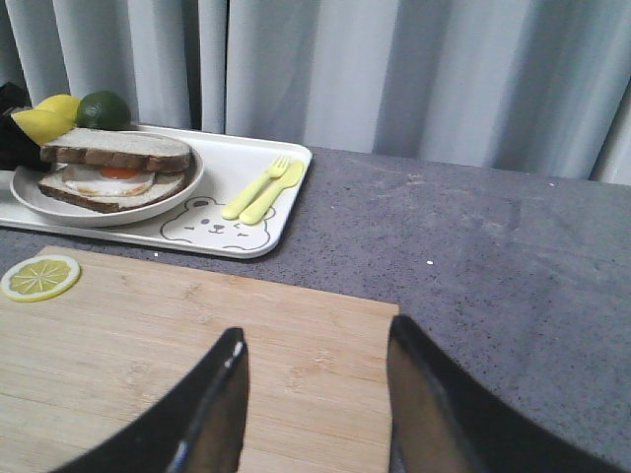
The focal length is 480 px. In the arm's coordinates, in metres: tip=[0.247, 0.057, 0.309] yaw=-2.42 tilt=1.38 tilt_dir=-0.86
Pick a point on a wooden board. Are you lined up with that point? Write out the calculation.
Wooden board: at (93, 354)
Where the gripper would land, going straight down: below the picture
Offset right in the picture ≈ -0.157 m
Offset up in the picture ≈ 0.165 m
Picture right, in the arm's axes = (cos(yaw), sin(yaw)) = (cos(-2.42), sin(-2.42)) = (-0.751, -0.661)
Picture up, in the arm's axes = (-sin(yaw), cos(yaw)) = (0.661, -0.751)
Move = offset right × picture right + offset up × picture up = -0.157 × (-0.751, -0.661) + 0.165 × (0.661, -0.751) = (0.227, -0.020) m
Goal = tip + move = (0.247, 0.057) + (0.227, -0.020) = (0.474, 0.037) m
Distance to move = √(0.227² + (-0.020)²) = 0.228 m
Lined up (within 0.02 m)? 0.228 ≥ 0.02, so no
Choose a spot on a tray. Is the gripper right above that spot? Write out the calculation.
Tray: at (193, 227)
Where the gripper would land, going straight down: below the picture
Offset right in the picture ≈ -0.127 m
Offset up in the picture ≈ 0.351 m
Picture right, in the arm's axes = (cos(yaw), sin(yaw)) = (cos(-2.42), sin(-2.42)) = (-0.751, -0.661)
Picture up, in the arm's axes = (-sin(yaw), cos(yaw)) = (0.661, -0.751)
Move = offset right × picture right + offset up × picture up = -0.127 × (-0.751, -0.661) + 0.351 × (0.661, -0.751) = (0.327, -0.180) m
Goal = tip + move = (0.247, 0.057) + (0.327, -0.180) = (0.574, -0.123) m
Distance to move = √(0.327² + (-0.180)²) = 0.373 m
Lined up (within 0.02 m)? 0.373 ≥ 0.02, so no
